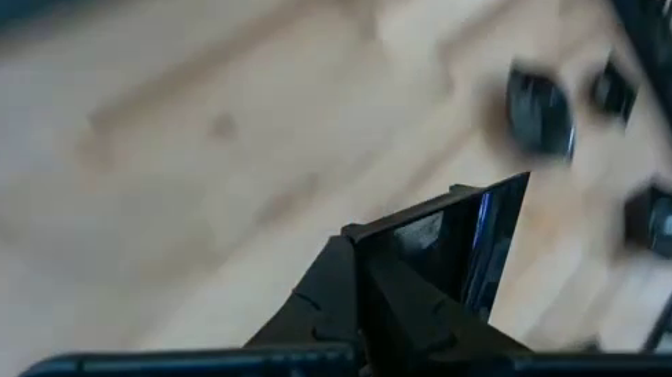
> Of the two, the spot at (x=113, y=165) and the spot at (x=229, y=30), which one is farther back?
The spot at (x=229, y=30)
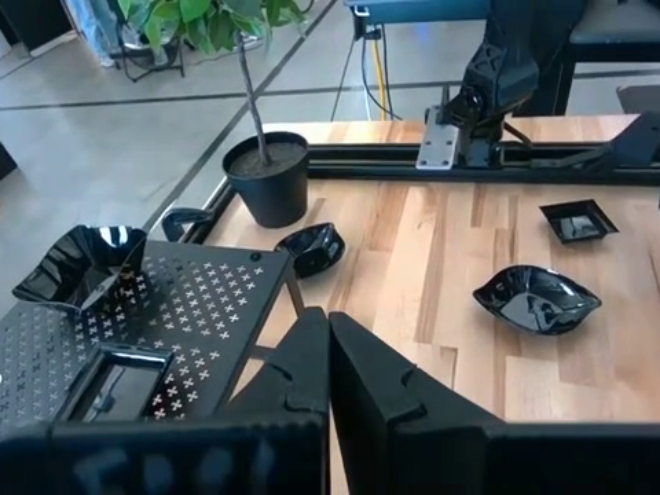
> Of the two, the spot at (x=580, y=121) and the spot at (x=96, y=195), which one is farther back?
The spot at (x=96, y=195)
